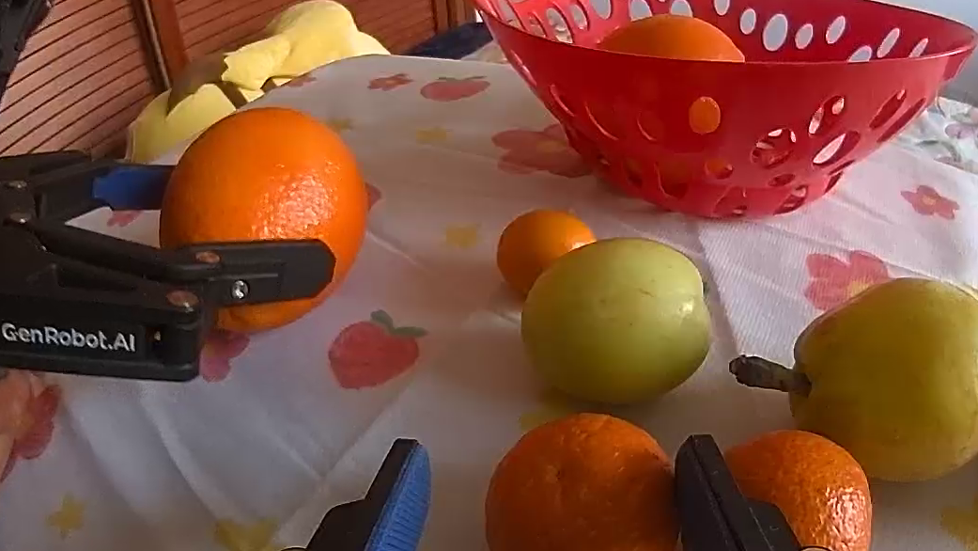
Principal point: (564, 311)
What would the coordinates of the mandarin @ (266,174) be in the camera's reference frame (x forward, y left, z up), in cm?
(16.9, 9.3, 4.2)
